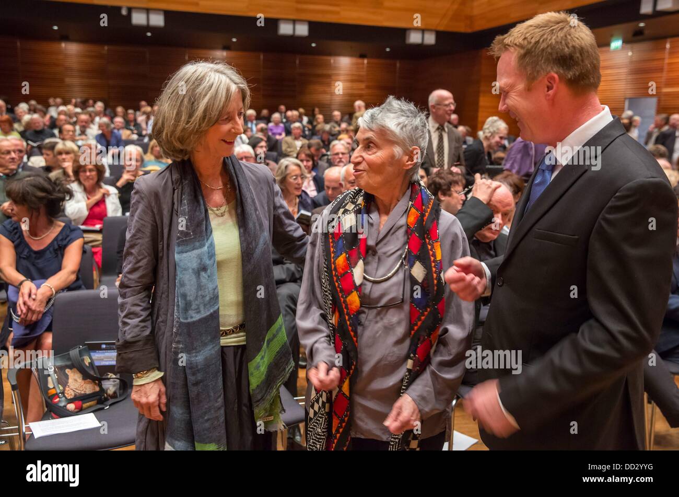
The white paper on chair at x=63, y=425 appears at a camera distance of 8.4 feet.
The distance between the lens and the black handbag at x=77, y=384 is 8.7 feet.
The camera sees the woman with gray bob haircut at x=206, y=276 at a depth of 6.7 feet.
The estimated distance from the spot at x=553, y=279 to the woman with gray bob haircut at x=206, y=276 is 2.8 feet.
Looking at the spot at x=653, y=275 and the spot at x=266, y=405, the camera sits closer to the spot at x=653, y=275.
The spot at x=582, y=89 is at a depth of 5.7 feet.
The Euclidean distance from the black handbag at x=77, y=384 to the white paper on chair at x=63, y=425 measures 0.5 feet.
